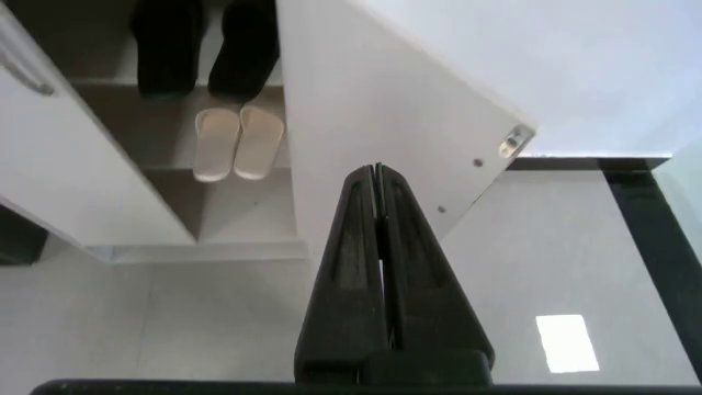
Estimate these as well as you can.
Give the depth of the surface at <76, 356> relative to the camera. [millimetres] Digits only.
872
More than 2000 millimetres between the camera and the surface at <524, 317>? (Y/N)
N
Depth of the surface at <500, 285> from the viewer in millimetres? Digits only.
1007
From the camera, how far is the surface at <578, 348> in millimetres? Digits only.
957
Range to the surface at <248, 271> in millimetres? Digits only.
974
Estimate how far from the lens the surface at <228, 69> is. [millimetres] Digits only.
523
How much distance separates the camera from the surface at <541, 285> in millimetres? Digits only.
1015
